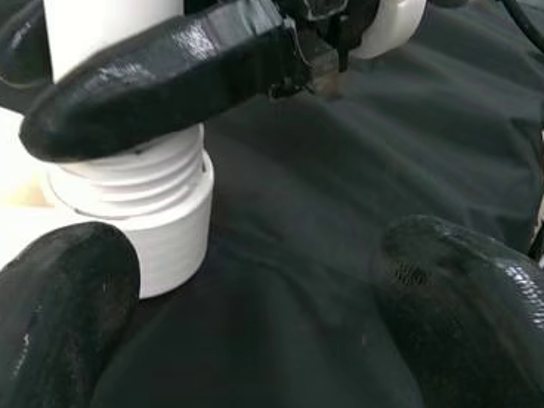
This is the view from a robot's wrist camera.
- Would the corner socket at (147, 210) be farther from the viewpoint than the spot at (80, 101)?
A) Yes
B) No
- A
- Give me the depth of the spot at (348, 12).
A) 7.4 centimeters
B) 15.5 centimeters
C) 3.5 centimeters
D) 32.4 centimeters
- B
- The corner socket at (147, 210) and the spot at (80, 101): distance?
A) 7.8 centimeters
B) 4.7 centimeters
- B
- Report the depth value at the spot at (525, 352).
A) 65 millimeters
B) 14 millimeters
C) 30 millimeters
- A
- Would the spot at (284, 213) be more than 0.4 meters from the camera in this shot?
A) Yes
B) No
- B
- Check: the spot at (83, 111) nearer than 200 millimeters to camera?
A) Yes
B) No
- A
